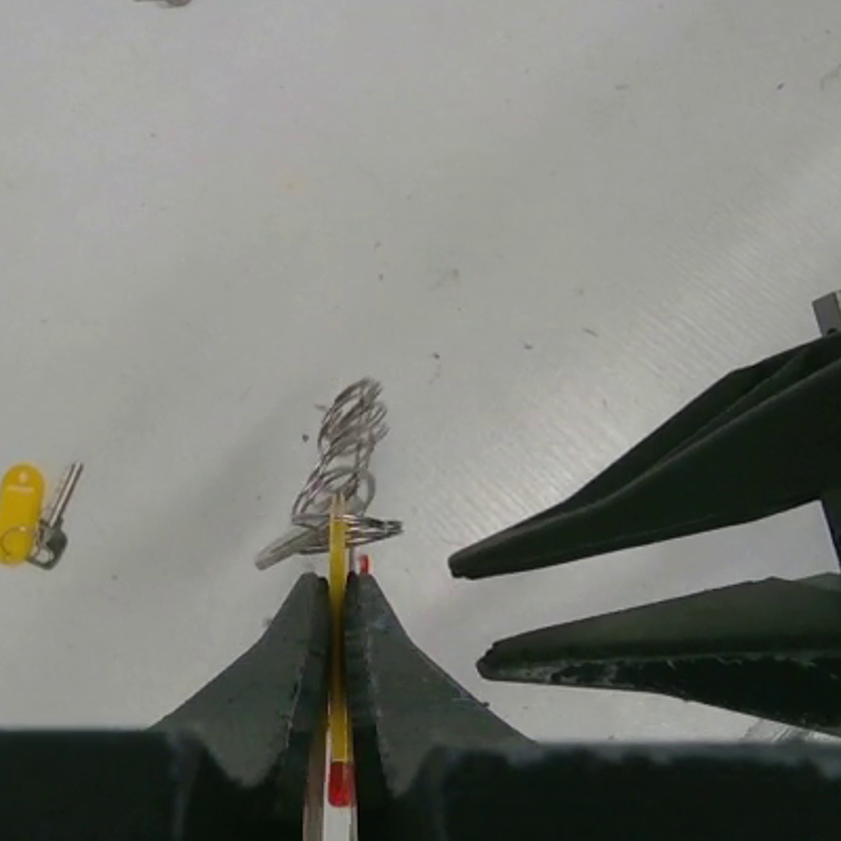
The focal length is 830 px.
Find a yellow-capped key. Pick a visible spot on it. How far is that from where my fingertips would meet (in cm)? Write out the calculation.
Where the fingertips would meet: pixel (344, 587), depth ≈ 14.9 cm
Yellow-capped key: pixel (17, 511), depth ≈ 39.3 cm
Ahead = object depth - fingertip depth = 39.3 - 14.9 = 24.4 cm
Right of the fingertips ≈ -15.6 cm
Down from the fingertips ≈ -0.6 cm
Total distance = √(ahead² + right² + down²) = √(24.4² + (-15.6)² + (-0.6)²) = 29.0 cm
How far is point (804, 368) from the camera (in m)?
0.15
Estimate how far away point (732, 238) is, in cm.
38.5
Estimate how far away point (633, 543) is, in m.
0.14
